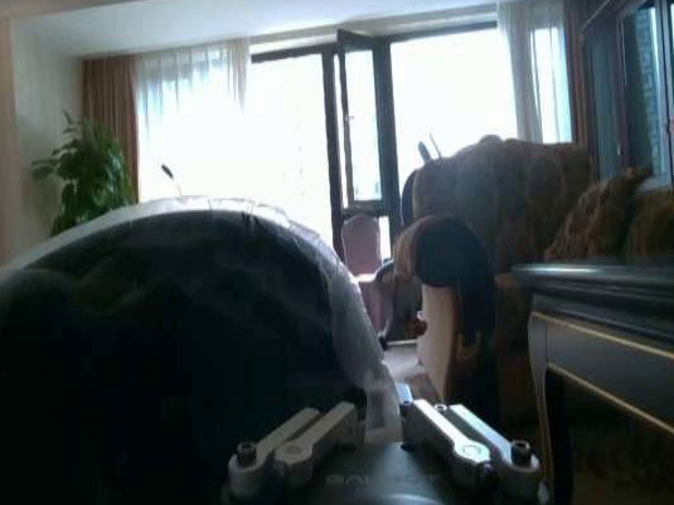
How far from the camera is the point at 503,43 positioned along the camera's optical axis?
160.17 inches

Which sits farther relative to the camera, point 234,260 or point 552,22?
point 552,22

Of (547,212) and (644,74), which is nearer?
(547,212)

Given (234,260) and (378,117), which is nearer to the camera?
(234,260)

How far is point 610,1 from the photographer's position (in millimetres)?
3229

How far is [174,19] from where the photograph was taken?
368.9cm

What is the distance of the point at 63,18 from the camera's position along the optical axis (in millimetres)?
3438

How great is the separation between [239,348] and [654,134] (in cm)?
421.1

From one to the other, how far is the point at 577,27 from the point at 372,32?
6.497 feet

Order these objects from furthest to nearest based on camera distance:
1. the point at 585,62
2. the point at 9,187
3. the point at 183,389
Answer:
1. the point at 585,62
2. the point at 9,187
3. the point at 183,389

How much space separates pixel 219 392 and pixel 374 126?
4.18 m

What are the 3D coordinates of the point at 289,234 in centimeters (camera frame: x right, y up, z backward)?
(-2.9, 0.8, -24.6)

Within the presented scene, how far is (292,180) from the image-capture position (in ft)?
14.14

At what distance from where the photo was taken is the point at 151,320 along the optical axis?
229 millimetres

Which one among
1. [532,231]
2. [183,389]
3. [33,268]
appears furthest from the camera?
[532,231]

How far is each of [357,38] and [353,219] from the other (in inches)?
54.85

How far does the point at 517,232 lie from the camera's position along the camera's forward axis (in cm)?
204.6

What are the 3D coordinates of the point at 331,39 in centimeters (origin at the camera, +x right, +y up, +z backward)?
(-5.1, 164.6, -424.9)

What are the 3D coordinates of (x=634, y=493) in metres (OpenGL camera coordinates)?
(0.819, -0.497, -1.089)

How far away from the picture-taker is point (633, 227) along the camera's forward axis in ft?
5.21

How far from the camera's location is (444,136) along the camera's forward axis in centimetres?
423.5

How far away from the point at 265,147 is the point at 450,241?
3097mm

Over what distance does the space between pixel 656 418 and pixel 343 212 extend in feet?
12.13
